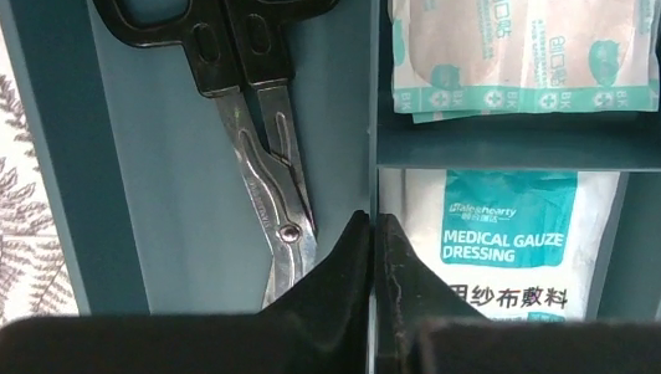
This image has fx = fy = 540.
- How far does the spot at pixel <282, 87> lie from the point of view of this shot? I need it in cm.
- It's 13.9 cm away.
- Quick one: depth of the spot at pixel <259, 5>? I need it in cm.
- 13.1 cm, roughly.
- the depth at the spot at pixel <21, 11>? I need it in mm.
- The spot at pixel <21, 11> sits about 119 mm away.
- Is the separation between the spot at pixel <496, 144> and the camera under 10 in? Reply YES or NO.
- YES.
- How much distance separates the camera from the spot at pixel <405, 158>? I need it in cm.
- Estimated at 12.9 cm.
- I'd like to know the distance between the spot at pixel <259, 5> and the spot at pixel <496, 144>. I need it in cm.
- It's about 6.8 cm.
